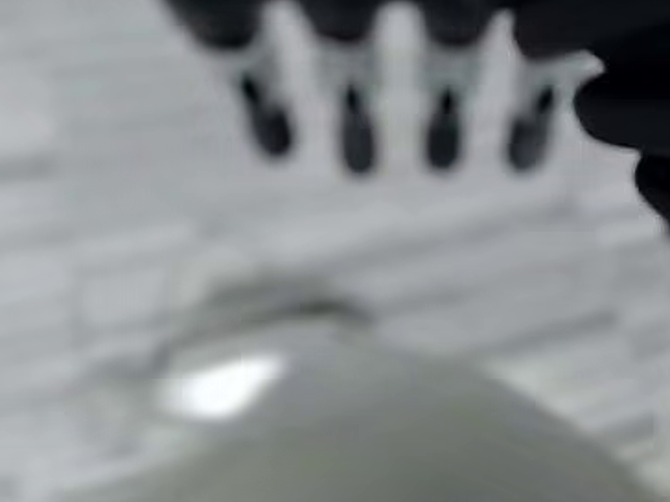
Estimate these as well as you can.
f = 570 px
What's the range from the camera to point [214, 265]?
57 cm
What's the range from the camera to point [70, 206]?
57 cm
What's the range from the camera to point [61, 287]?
56 cm
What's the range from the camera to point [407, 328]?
57 cm
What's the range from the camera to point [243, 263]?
57 cm
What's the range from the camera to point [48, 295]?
55 cm
